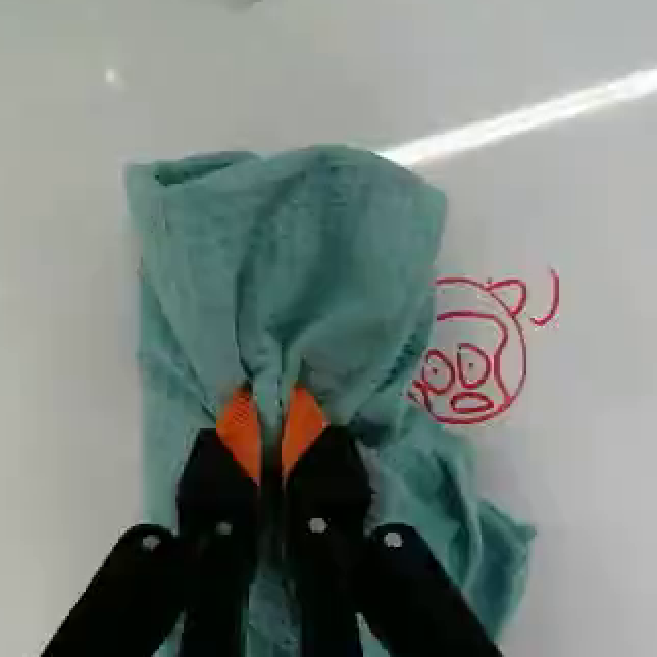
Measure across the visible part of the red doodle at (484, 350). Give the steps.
Physical size ≈ 6.8 cm
Opposite edges: (467, 426), (501, 279)
Size in the image = √((501 − 467)² + (426 − 279)²) = 151 px
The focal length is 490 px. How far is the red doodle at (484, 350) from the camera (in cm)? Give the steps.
Depth = focal length × physical size ÷ size in the image = 490 × 6.8 ÷ 151 = 22.1 cm
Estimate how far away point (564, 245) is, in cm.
21.9
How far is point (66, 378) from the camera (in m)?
0.221
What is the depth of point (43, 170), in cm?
23.6
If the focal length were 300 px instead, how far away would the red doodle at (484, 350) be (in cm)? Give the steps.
Depth = focal length × physical size ÷ size in the image = 300 × 6.8 ÷ 151 = 13.5 cm
